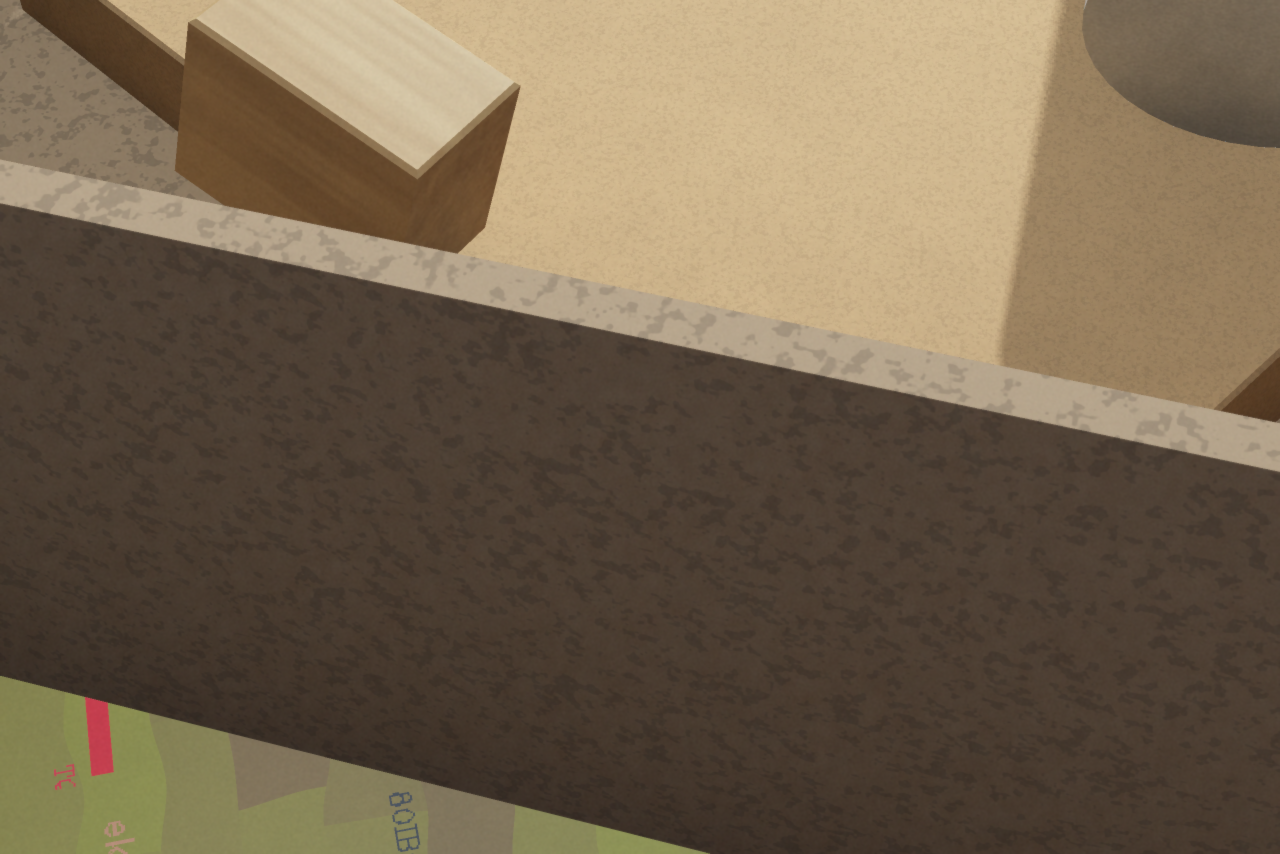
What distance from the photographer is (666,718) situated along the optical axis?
0.354 meters

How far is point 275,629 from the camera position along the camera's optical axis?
0.367m

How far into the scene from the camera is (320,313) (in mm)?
304

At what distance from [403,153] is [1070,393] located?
131 millimetres

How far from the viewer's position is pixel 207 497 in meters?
0.344

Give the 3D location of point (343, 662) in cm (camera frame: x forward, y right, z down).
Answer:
(36.9, -4.4, 3.5)

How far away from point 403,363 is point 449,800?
10.6 cm

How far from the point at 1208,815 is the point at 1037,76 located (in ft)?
0.536

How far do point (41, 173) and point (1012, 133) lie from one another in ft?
0.634

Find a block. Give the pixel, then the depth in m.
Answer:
(343,118), 0.376 m

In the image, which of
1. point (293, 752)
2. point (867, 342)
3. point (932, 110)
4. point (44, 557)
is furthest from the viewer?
point (932, 110)

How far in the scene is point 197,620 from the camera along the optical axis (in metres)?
0.372

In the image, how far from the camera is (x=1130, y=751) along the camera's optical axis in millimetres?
326

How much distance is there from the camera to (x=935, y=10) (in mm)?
459

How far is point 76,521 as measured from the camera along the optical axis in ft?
1.179

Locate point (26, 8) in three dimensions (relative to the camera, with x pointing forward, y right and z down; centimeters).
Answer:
(49.8, -12.4, -8.4)

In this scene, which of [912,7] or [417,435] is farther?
[912,7]

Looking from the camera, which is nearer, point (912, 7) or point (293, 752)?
point (293, 752)
